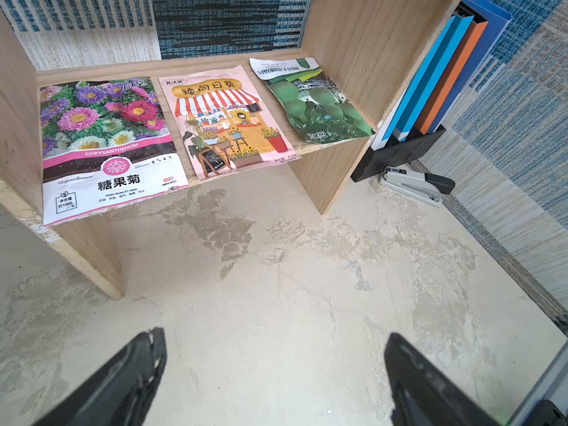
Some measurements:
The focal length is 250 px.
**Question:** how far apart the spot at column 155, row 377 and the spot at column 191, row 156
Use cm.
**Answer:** 19.3 cm

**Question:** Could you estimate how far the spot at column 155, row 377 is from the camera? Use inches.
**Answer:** 3.3 in

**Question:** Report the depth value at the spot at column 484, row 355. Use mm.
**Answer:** 437 mm

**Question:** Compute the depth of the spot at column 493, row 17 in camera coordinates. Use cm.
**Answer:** 40.3 cm

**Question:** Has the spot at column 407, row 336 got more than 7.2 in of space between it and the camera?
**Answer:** yes

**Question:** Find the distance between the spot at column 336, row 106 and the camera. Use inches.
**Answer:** 13.2 in

